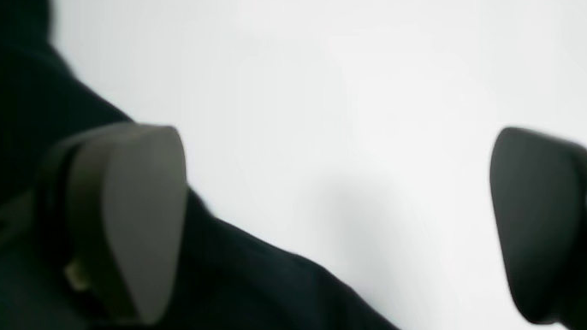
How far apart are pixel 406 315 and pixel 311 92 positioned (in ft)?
0.385

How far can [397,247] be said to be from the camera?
0.699ft

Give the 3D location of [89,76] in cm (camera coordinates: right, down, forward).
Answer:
(-11.5, -5.0, 27.9)

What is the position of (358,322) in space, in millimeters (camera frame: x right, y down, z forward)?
(28, 68, 199)

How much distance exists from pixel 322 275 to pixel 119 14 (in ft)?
0.623

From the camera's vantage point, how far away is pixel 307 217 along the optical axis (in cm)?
22.8

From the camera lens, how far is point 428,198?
8.40 inches

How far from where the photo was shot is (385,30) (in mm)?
235

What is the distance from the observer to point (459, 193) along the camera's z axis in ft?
0.689

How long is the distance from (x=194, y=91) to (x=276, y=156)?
5.9 cm

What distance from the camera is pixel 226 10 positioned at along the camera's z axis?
26.1 cm

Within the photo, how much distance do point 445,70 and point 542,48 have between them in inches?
1.77

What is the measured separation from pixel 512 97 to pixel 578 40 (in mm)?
40

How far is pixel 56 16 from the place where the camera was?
295 mm

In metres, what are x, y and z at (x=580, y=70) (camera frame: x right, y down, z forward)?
(0.131, -0.043, 0.205)

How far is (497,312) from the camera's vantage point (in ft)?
0.641

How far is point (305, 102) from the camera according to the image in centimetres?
23.9

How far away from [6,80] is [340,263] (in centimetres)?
16.4
